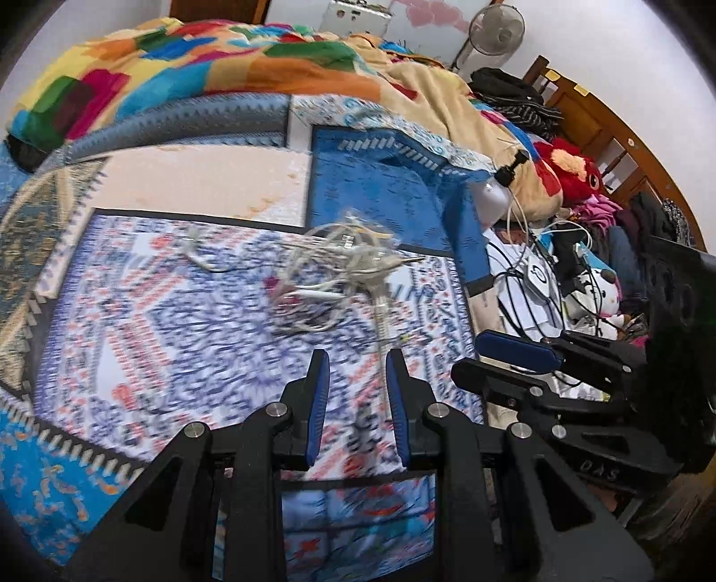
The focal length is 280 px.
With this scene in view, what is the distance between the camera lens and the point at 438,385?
0.574ft

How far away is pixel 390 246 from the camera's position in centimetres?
20.8

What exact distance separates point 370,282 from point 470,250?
0.412ft

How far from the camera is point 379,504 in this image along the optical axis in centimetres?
12.5

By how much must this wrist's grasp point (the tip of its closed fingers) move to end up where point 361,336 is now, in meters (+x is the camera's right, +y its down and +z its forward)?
(0.002, -0.004, 0.044)

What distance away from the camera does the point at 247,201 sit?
194 millimetres

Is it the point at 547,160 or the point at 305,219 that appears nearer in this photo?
the point at 305,219

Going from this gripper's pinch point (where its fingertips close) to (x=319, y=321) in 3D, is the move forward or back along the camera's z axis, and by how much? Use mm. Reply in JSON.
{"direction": "forward", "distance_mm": 39}

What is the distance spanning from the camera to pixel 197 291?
150 millimetres

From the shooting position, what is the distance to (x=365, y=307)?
0.607 ft

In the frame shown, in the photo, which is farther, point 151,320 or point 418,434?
point 151,320

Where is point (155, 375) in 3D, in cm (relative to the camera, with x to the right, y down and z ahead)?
(-11.5, 4.9, 11.9)

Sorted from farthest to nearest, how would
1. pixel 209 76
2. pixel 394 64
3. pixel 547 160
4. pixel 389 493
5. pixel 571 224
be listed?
1. pixel 547 160
2. pixel 571 224
3. pixel 394 64
4. pixel 209 76
5. pixel 389 493

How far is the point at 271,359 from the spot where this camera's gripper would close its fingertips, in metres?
0.05

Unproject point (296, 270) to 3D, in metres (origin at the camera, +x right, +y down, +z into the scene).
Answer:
(-0.042, -0.012, 0.180)

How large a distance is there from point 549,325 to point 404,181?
0.35 m

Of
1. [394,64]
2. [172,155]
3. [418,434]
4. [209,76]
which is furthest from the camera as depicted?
[394,64]

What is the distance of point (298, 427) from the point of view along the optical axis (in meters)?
0.07

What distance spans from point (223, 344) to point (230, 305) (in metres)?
0.03

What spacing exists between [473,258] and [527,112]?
41.46 inches

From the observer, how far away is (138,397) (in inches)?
4.26

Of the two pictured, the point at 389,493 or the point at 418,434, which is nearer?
the point at 418,434

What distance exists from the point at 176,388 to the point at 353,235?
0.506 ft

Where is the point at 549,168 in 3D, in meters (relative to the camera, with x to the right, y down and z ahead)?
(0.524, -0.332, 0.569)

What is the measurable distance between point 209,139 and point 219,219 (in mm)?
183

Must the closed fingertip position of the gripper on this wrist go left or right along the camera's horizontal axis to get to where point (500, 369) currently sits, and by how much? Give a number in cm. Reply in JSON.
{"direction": "right", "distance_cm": 7.2}

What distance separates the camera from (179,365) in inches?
5.01
